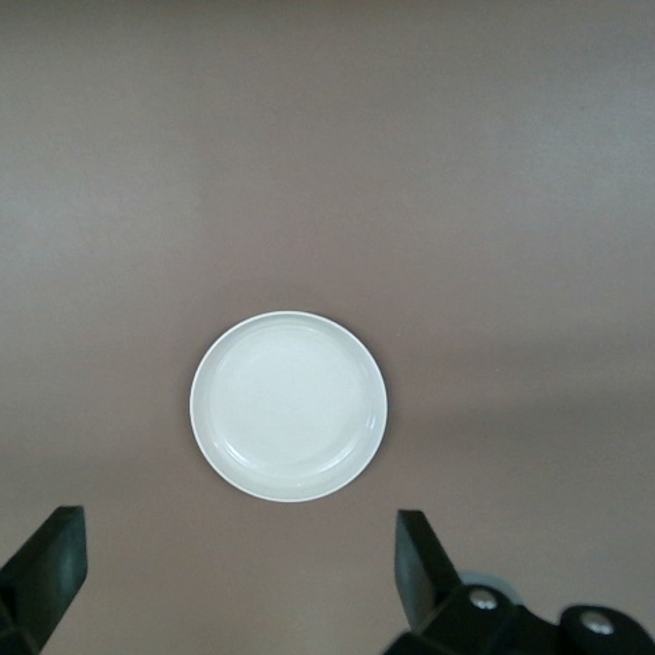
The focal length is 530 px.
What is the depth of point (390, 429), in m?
0.551
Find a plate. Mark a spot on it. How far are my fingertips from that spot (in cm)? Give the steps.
Where the fingertips would meet: at (245, 521), depth ≈ 16.4 cm
Plate: at (287, 399), depth ≈ 54.8 cm
Ahead = object depth − fingertip depth = 54.8 − 16.4 = 38.4 cm
Right of the fingertips ≈ 1.8 cm
Down from the fingertips ≈ 1.2 cm
Distance = √(ahead² + right² + down²) = √(38.4² + 1.8² + 1.2²) = 38.5 cm
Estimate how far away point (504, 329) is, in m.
0.530
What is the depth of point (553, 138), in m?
0.503
